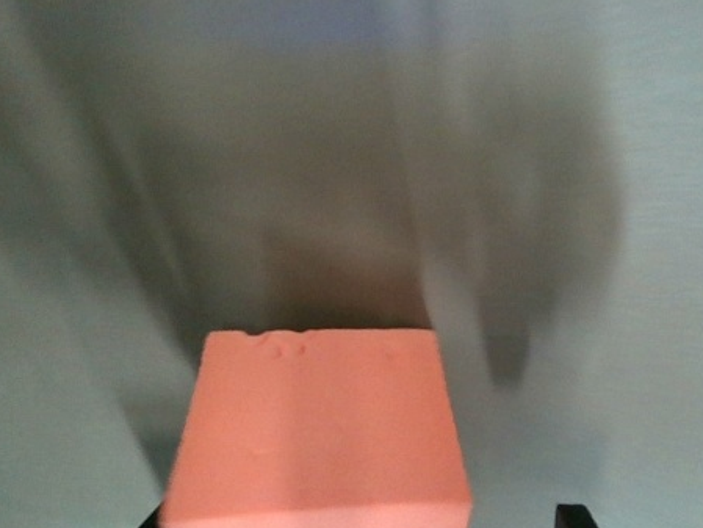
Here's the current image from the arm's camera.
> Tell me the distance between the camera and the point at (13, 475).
Maybe 23.8 centimeters.
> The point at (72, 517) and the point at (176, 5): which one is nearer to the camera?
The point at (176, 5).
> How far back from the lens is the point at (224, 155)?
Estimated at 15.1 centimeters.
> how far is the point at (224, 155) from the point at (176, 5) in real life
Approximately 3.3 centimeters.
